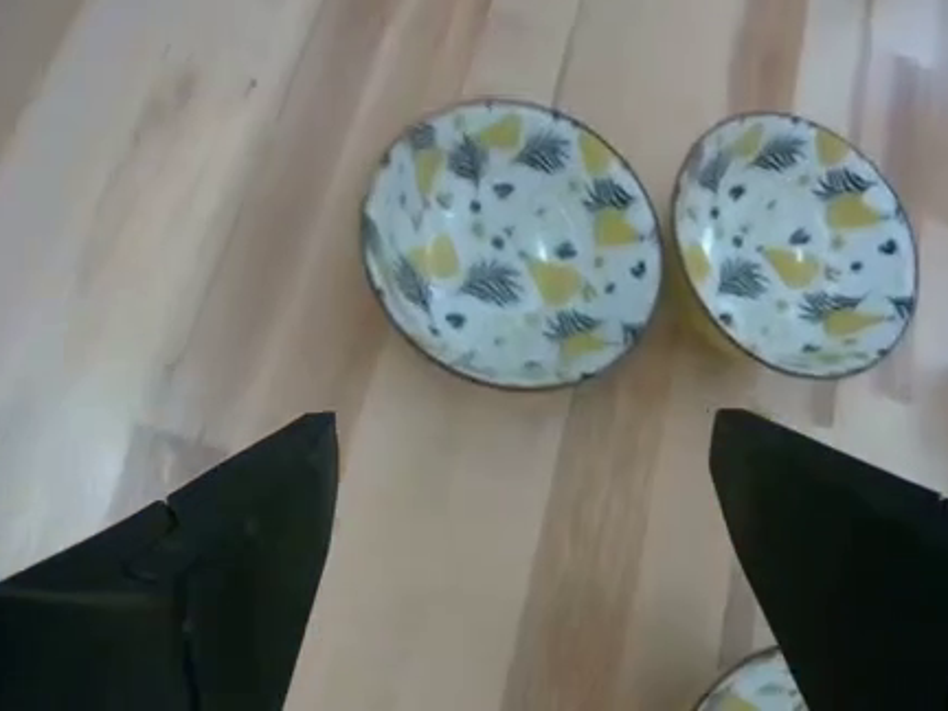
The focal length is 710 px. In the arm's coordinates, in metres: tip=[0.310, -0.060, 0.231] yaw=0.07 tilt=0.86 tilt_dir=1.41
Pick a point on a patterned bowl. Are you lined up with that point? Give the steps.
Patterned bowl: pixel (793, 229)
Where the gripper would land, going straight down: (367, 599)
Error right in the picture: about 0.193 m
Error up in the picture: about 0.171 m
Picture right, in the arm's axes = (cos(yaw), sin(yaw)) = (cos(0.07), sin(0.07)) = (0.998, 0.070)
Picture up, in the arm's axes = (-sin(yaw), cos(yaw)) = (-0.070, 0.998)
Move = error right * picture right + error up * picture up = 0.193 * (0.998, 0.070) + 0.171 * (-0.070, 0.998) = (0.181, 0.184) m
Target = tip + move = (0.310, -0.060) + (0.181, 0.184) = (0.491, 0.124) m
Length of the move = sqrt(0.181^2 + 0.184^2) = 0.258 m
Lined up (within 0.02 m)? 0.258 >= 0.02, so no
